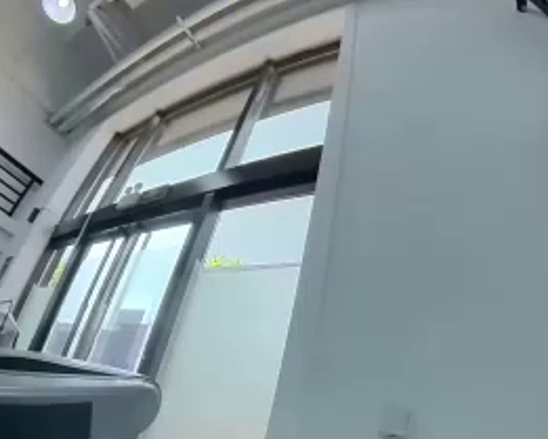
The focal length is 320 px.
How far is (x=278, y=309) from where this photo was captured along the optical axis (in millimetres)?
1469

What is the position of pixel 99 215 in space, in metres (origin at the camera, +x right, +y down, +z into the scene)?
(-1.612, -0.087, 2.762)

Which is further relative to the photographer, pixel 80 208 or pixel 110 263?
pixel 80 208

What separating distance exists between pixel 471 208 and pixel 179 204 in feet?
6.093

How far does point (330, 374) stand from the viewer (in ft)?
2.834

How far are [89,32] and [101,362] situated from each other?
4485mm

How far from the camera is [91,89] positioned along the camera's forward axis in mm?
3940

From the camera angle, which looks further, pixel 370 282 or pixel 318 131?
pixel 318 131

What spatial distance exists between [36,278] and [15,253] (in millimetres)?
392

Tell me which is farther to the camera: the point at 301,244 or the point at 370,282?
the point at 301,244

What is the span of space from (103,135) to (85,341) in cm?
308.7

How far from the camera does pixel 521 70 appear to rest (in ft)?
4.498

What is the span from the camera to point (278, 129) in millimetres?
2570

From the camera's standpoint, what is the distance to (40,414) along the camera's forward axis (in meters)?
0.091

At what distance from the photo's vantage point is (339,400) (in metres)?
0.804

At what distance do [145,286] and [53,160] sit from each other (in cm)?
345.3

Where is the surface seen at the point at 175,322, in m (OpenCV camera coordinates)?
(-0.563, 0.570, 1.678)

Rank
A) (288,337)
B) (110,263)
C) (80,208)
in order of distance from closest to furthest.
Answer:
(288,337)
(110,263)
(80,208)

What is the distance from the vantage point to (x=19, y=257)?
2832 mm

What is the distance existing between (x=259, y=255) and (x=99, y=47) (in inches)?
169.46

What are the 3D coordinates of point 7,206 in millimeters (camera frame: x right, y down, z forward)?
(-3474, -324, 3489)

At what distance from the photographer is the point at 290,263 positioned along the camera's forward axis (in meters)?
1.622

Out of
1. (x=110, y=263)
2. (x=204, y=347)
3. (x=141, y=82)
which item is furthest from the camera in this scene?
(x=141, y=82)
